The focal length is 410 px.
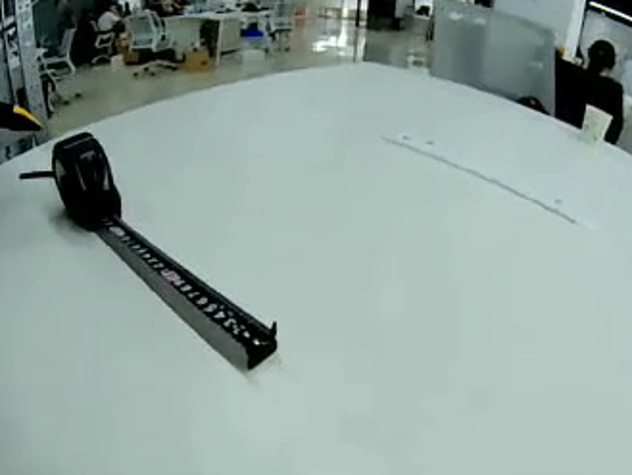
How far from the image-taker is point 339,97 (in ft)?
2.24

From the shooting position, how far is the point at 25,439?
17.1 cm

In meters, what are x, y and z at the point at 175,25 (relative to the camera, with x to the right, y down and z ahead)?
(-1.562, -2.449, 3.994)

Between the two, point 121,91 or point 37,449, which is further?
point 121,91

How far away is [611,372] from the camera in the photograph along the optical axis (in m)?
0.23

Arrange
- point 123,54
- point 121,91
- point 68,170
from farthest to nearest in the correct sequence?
point 123,54
point 121,91
point 68,170

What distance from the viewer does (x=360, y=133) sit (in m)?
0.54

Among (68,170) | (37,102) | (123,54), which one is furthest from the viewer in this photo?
(123,54)

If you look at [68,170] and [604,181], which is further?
[604,181]

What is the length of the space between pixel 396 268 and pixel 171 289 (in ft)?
0.55

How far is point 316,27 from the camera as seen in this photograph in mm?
4914

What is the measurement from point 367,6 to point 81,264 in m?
5.91

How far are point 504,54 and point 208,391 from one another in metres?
1.29

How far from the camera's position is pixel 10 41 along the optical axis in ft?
2.92

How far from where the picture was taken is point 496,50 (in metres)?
1.10

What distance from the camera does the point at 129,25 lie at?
13.258 ft

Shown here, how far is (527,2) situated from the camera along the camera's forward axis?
11.645 feet

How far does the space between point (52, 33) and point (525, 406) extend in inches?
244.88

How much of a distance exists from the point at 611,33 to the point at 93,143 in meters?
5.33

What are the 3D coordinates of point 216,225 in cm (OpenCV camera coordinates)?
(-8.6, -1.1, 34.6)

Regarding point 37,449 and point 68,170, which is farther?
point 68,170

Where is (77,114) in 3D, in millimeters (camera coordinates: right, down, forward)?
(-2005, -1109, 2936)

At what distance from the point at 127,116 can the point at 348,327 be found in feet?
1.89
